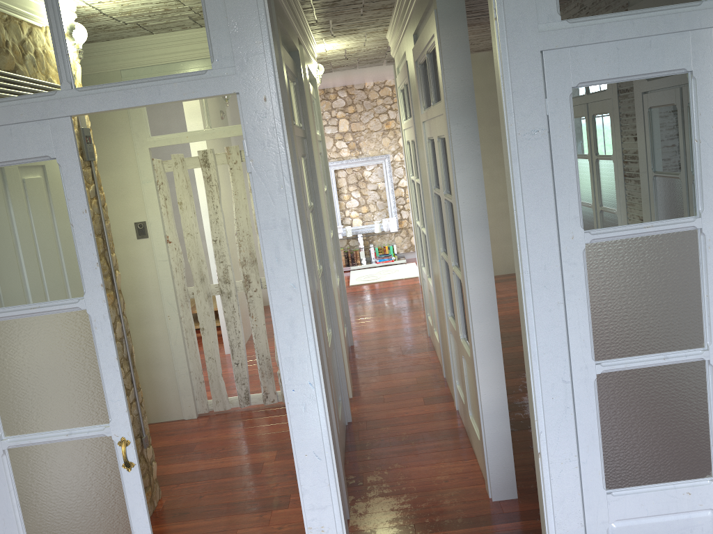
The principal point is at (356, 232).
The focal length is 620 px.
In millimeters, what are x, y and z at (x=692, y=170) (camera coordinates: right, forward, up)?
(1041, 1910, 192)

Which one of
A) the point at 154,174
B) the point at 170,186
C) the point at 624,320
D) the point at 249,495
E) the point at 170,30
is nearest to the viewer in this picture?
the point at 170,30

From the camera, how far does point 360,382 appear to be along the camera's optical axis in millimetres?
5269

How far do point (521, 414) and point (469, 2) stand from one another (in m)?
3.16

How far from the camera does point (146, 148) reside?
4675 mm

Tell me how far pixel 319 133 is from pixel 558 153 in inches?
166

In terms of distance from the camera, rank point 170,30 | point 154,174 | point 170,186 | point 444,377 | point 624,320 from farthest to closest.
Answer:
point 170,186
point 444,377
point 154,174
point 624,320
point 170,30

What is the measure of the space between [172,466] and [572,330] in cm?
324

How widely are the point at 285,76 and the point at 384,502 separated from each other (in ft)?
7.78

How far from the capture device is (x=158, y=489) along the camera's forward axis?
149 inches

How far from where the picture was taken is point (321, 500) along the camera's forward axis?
2034 millimetres

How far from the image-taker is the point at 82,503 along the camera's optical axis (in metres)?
2.07

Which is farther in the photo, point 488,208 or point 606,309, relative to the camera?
point 488,208

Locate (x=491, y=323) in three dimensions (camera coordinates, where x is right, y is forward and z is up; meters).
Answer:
(0.70, 3.19, -0.47)

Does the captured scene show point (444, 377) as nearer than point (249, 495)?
No

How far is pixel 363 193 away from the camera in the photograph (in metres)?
10.3

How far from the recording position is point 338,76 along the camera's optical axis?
28.4 ft

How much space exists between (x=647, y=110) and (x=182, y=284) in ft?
12.6

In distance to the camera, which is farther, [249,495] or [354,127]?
[354,127]

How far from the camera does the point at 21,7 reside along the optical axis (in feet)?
6.07

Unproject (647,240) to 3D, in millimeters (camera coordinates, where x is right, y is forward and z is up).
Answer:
(917, 1940, -24)

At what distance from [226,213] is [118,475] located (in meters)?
4.84

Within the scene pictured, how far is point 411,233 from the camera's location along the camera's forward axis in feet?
34.2
